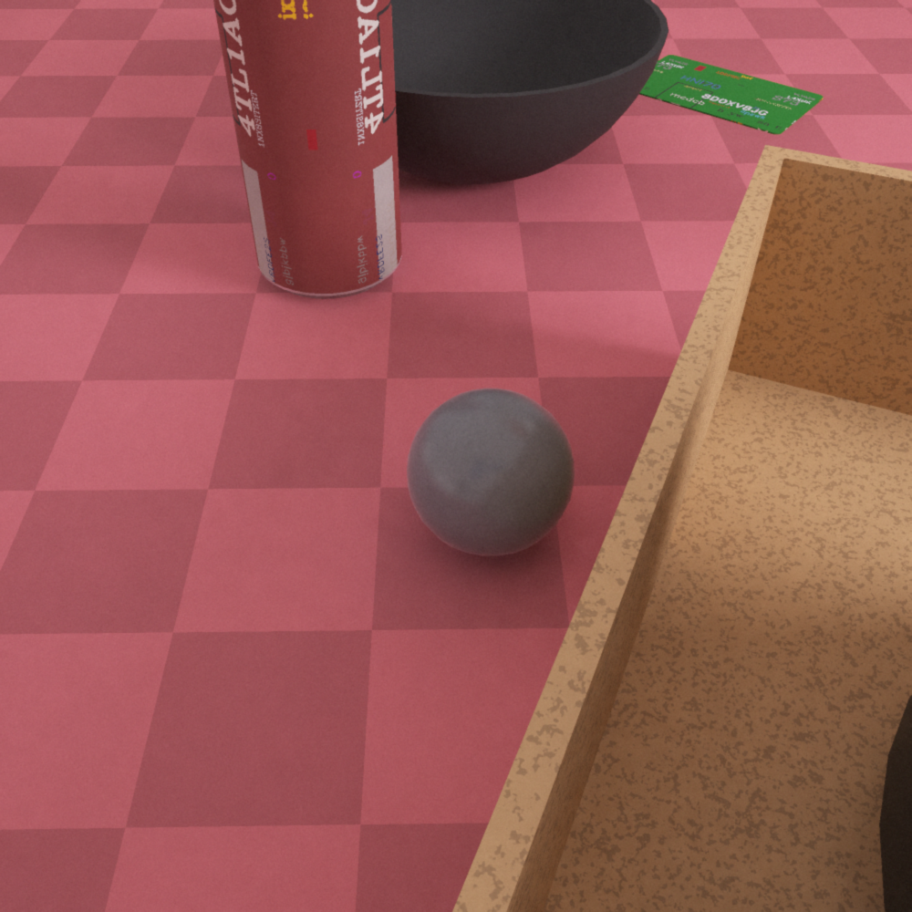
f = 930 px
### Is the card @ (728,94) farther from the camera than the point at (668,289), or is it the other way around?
the card @ (728,94)

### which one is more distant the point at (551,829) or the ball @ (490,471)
the ball @ (490,471)

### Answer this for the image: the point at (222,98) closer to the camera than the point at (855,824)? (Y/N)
N

